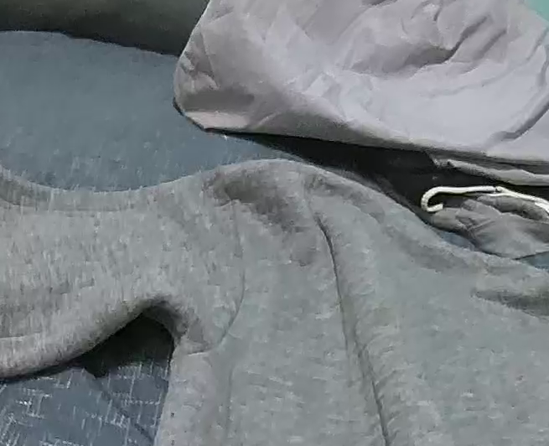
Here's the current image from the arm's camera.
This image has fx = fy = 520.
Identify whichever of the surface at (142, 158) and the surface at (339, 366) lies farther from the camera. Answer: The surface at (142, 158).
Determine the distance from the surface at (382, 116) to the surface at (226, 67). [centimetres] Answer: About 16.3 centimetres.
Verify: the surface at (411, 241) has smaller depth from the camera than the surface at (296, 107). Return a boolean. Answer: True
What's the distance to the surface at (226, 67) from the camera position? [centimetres] Answer: About 50.8 centimetres.
In terms of distance from the camera, does the surface at (382, 116) exceed the surface at (130, 311)? Return a boolean. Answer: True
Please give distance of the surface at (339, 366) from the surface at (296, 107). [centimetres] Answer: About 29.4 centimetres.
Work out how far the surface at (411, 241) is from the surface at (130, 311). [centimetres] Answer: About 21.8 centimetres.
